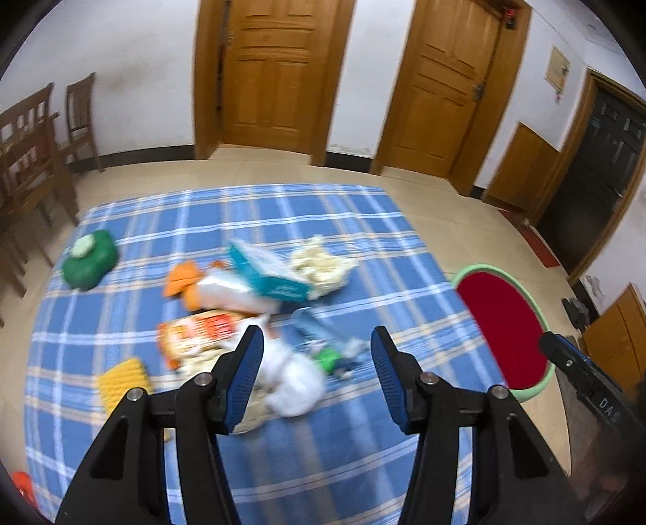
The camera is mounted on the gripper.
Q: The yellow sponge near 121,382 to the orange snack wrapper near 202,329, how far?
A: 94 mm
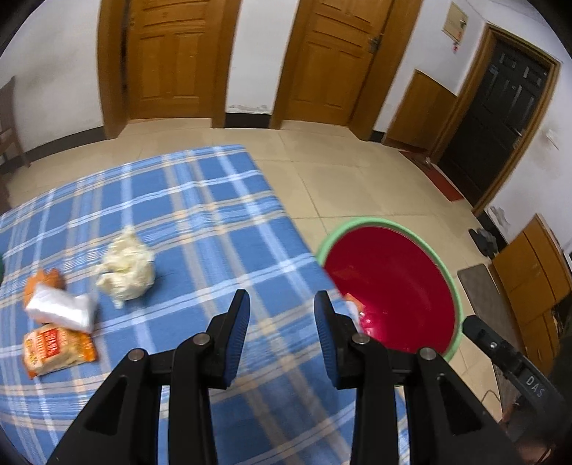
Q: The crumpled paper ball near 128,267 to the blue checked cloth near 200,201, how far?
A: 131 mm
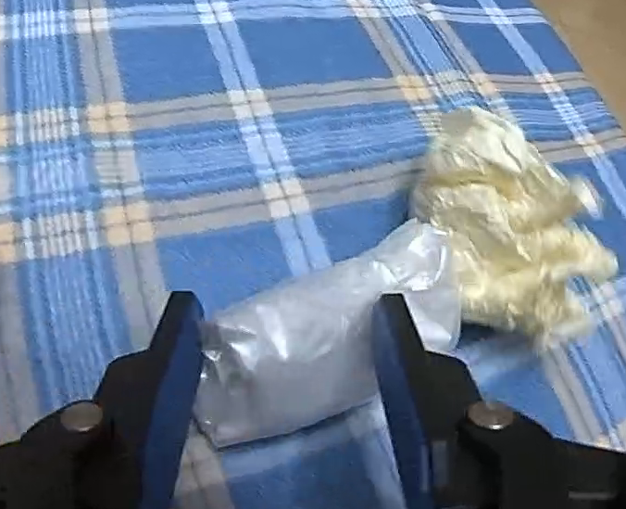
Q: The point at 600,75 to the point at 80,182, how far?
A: 1585 mm
